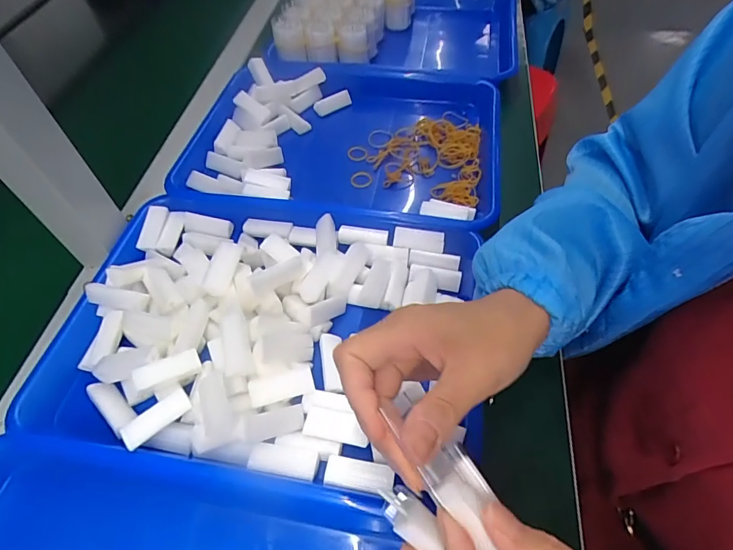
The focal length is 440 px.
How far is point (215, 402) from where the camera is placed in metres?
0.306

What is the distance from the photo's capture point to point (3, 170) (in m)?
0.318

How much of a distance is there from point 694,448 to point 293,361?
0.248 m

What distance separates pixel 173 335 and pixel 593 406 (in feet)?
1.080

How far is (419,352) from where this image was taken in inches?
9.46

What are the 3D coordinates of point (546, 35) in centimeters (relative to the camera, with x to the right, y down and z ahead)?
(55.7, -73.9, 135.7)

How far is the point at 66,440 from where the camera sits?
301 mm

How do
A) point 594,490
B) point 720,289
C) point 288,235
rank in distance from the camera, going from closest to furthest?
point 720,289, point 594,490, point 288,235

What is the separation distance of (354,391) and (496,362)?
0.251 ft

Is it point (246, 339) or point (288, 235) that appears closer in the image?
point (246, 339)

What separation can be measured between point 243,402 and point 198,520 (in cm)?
8.0

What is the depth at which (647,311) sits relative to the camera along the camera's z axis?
0.843 ft

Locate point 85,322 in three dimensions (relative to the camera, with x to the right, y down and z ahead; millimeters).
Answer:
(-233, 40, 364)

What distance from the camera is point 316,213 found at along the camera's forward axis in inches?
16.31

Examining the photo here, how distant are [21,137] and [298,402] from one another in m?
0.263

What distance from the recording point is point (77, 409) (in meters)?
0.335

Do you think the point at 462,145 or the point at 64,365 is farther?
the point at 462,145

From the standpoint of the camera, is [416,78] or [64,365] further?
[416,78]

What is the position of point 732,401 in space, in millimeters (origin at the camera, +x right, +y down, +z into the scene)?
(170, 59, 204)

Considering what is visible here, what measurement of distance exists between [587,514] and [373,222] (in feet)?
0.941

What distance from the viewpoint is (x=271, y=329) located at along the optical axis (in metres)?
0.327

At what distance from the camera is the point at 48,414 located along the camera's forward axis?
32.0 centimetres

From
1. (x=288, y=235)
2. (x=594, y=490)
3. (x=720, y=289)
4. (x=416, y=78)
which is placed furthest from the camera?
(x=416, y=78)
